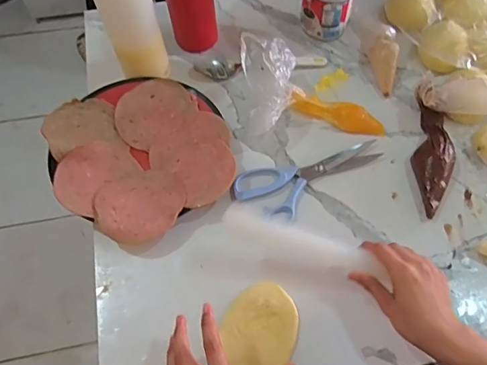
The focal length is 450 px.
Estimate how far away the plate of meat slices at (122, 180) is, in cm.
57.0
